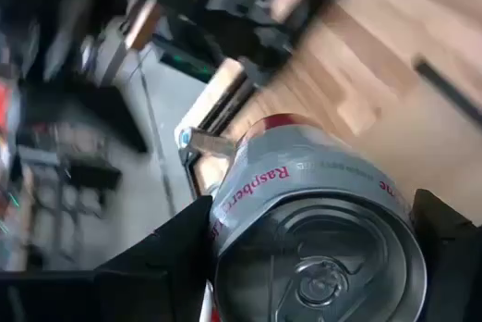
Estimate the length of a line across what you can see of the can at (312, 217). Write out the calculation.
Real size: about 5.3 cm
Endpoints: (210, 217), (408, 217)
Size in pixels = 408 - 210 = 198 px
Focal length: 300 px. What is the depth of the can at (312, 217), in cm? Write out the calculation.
Distance from the camera = focal length * real size / size in pixels = 300 * 5.3 / 198 = 8.0 cm
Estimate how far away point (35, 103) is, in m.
0.176
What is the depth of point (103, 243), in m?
3.372
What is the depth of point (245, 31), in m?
0.601
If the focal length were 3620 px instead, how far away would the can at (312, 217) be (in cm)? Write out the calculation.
Distance from the camera = focal length * real size / size in pixels = 3620 * 5.3 / 198 = 96.9 cm
